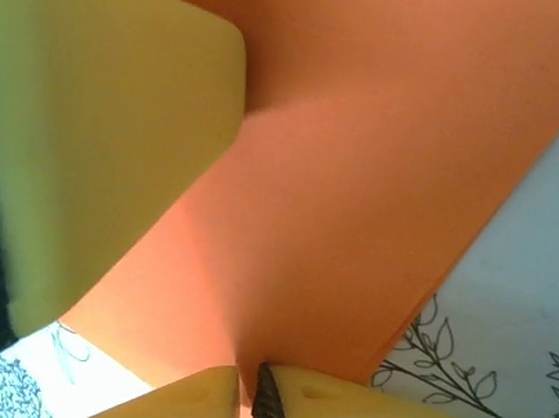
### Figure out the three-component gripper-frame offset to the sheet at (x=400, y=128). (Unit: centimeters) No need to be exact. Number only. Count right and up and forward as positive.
[+2, +5, -1]

